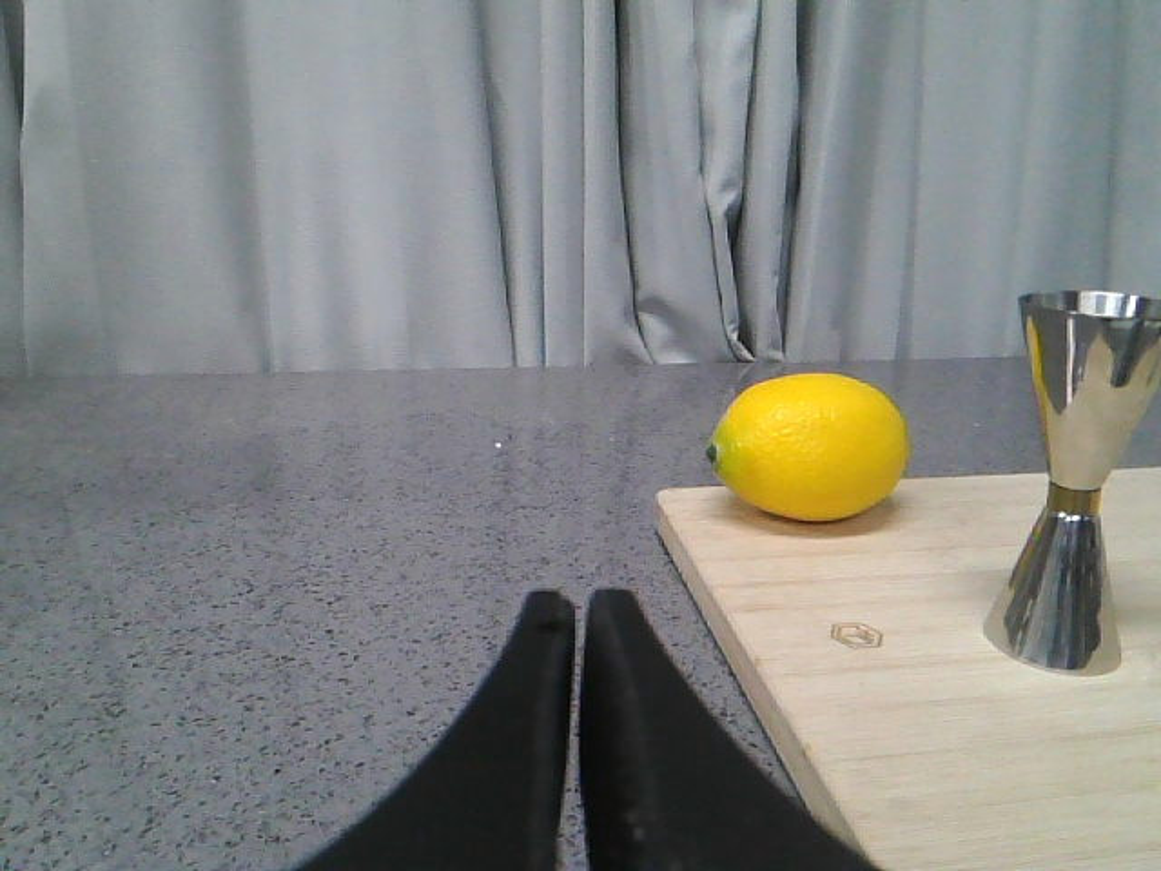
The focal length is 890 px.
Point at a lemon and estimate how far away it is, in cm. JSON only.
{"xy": [809, 447], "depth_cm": 36.5}
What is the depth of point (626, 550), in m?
0.411
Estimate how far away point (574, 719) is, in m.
0.187
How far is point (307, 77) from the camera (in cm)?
68.6
